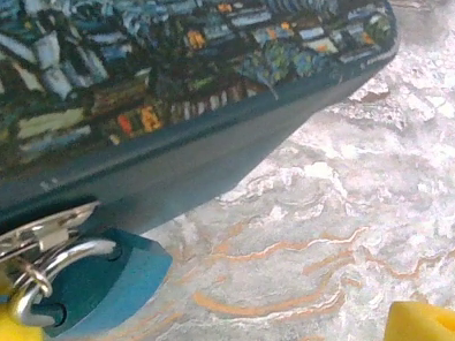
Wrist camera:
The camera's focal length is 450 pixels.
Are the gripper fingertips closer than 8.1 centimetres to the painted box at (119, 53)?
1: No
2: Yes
2
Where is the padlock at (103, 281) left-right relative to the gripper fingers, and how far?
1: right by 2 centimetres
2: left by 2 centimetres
2
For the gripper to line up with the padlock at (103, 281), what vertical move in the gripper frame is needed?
up by 1 centimetre
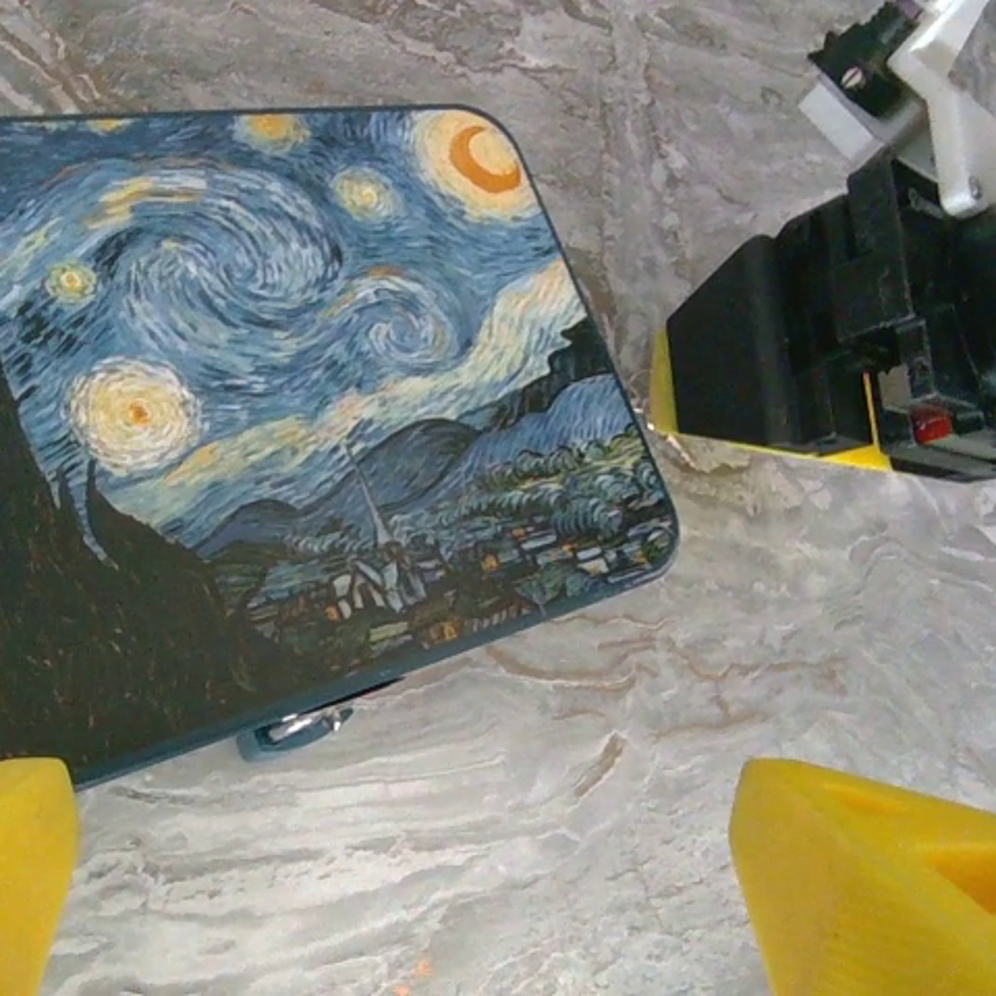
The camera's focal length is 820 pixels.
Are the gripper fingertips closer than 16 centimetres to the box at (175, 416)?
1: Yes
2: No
1
